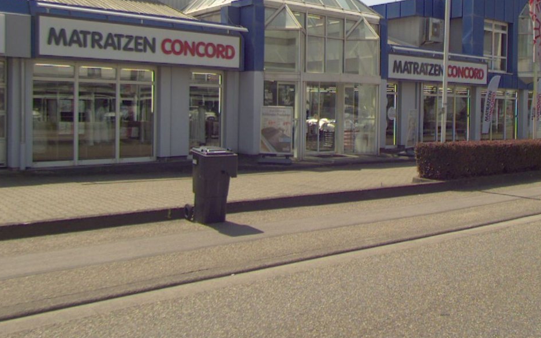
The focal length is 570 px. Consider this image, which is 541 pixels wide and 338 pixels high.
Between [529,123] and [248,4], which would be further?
[529,123]

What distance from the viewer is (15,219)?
24.8 ft

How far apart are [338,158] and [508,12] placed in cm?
1366

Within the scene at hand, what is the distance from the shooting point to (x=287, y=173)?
45.8 feet

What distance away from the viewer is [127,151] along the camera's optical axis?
61.2 ft

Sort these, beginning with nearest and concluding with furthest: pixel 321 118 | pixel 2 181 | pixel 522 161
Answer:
pixel 2 181, pixel 522 161, pixel 321 118

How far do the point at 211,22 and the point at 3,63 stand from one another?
529 centimetres

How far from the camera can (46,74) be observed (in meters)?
15.1

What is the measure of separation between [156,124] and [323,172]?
15.8 ft

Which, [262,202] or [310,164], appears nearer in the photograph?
[262,202]

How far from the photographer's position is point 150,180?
12139mm

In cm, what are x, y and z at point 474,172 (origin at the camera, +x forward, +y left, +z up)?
(1211, -440, -7)

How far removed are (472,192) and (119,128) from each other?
9215 millimetres

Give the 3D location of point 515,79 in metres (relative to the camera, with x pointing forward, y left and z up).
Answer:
(25.65, -11.41, 3.95)

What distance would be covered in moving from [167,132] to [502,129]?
68.0 ft

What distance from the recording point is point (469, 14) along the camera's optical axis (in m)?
23.7

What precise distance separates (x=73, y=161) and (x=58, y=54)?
264cm

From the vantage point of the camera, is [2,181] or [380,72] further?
[380,72]

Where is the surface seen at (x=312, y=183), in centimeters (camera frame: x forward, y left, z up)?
(1172, -86, -27)

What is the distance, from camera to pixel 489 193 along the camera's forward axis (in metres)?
10.6

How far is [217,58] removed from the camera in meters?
15.8

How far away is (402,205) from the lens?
914cm

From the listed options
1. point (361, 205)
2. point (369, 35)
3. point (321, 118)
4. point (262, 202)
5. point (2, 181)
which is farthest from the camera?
point (321, 118)
